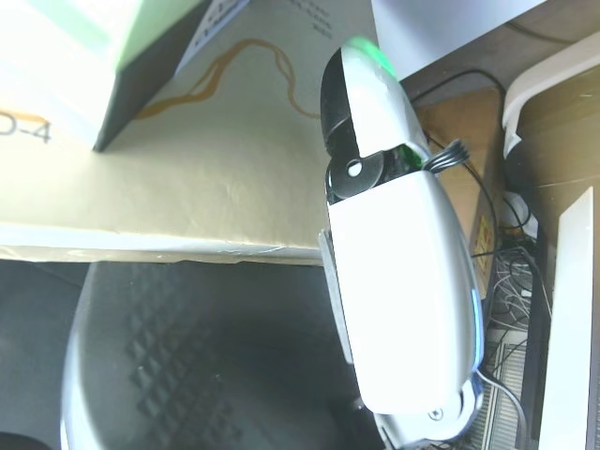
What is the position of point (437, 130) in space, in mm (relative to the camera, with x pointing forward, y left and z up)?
(728, -300, 273)

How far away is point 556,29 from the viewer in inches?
22.56

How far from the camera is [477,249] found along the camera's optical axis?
0.587m

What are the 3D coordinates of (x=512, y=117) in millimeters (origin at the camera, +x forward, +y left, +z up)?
(629, -416, 266)

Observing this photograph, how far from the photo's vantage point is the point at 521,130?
0.611 meters

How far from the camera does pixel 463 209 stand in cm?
59.7

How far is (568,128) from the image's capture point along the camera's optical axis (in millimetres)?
548

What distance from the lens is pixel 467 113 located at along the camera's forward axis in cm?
70.6

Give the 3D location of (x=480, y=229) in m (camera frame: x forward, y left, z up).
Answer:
(0.600, -0.330, 0.035)

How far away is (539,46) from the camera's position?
1.984 feet

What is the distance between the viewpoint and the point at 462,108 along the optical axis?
0.723m

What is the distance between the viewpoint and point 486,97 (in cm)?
69.6
